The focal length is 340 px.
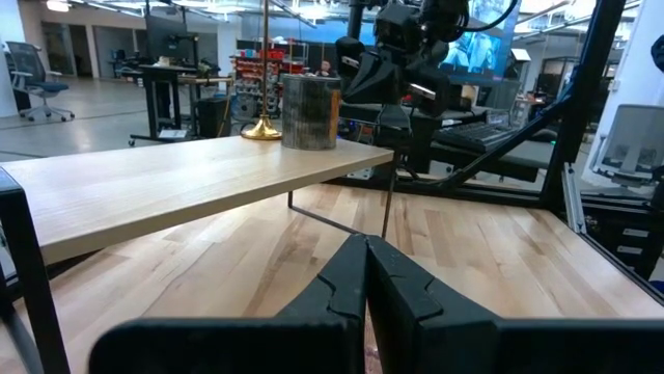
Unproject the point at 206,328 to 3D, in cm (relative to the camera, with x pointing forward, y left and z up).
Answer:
(3.4, 1.3, -1.5)

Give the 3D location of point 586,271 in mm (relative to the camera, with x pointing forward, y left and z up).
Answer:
(436, -330, -109)

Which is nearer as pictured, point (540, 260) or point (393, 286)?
point (393, 286)

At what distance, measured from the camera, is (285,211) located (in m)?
0.514

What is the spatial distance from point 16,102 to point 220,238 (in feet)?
14.327

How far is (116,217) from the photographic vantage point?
0.204 meters

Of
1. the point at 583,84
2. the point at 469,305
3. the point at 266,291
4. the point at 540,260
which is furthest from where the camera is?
the point at 583,84

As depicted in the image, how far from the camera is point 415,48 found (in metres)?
0.434

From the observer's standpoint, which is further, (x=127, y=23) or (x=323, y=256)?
(x=127, y=23)

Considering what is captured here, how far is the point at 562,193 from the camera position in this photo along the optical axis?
2.095 feet

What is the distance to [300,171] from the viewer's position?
32.6 cm

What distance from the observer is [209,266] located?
379 mm

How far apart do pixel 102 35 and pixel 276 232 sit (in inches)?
171.08

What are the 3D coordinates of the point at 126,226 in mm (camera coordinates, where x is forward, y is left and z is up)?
(199, 125, -23)

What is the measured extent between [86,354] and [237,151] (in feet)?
0.727

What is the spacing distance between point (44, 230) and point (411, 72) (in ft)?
1.341

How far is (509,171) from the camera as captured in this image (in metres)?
0.757

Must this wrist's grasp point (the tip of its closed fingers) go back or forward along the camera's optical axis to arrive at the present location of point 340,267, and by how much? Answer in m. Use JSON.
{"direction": "back", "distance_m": 0.030}

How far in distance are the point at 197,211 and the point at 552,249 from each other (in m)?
0.480

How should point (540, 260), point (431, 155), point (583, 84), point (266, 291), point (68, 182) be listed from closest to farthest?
point (68, 182) < point (266, 291) < point (540, 260) < point (583, 84) < point (431, 155)

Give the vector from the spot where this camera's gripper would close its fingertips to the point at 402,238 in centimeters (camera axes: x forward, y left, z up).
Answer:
(36.5, -8.4, -5.2)

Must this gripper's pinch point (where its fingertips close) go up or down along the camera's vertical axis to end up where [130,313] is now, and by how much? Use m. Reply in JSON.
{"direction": "down", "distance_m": 0.097}

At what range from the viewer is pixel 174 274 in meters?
0.363

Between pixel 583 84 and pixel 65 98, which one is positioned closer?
pixel 583 84

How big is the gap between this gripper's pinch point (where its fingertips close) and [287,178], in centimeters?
20.5

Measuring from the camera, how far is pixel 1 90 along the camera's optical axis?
3.283 metres

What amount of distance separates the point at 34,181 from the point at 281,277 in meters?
0.229
